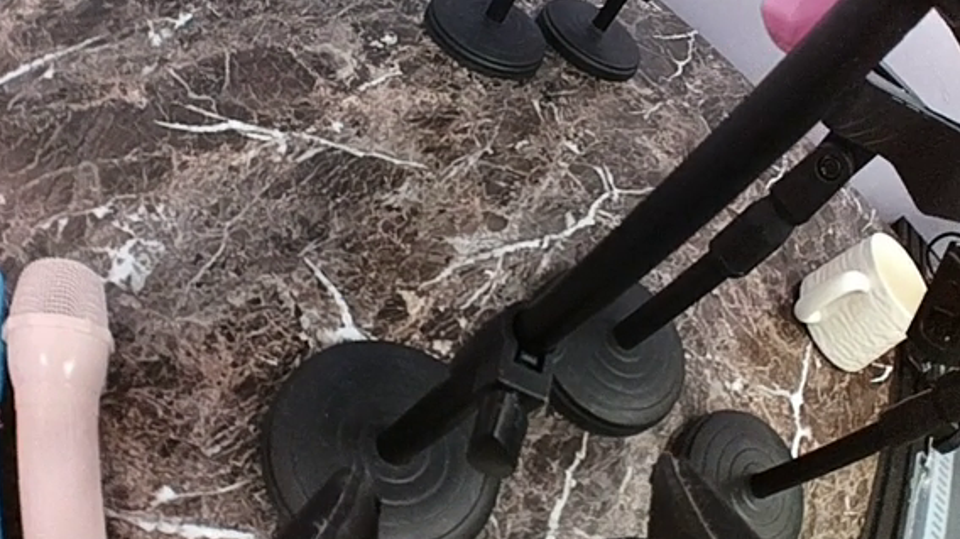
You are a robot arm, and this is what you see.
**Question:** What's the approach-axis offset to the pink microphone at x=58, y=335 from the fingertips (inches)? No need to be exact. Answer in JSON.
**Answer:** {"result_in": 3}

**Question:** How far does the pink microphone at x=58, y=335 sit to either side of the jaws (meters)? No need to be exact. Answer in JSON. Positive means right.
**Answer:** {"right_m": -0.17}

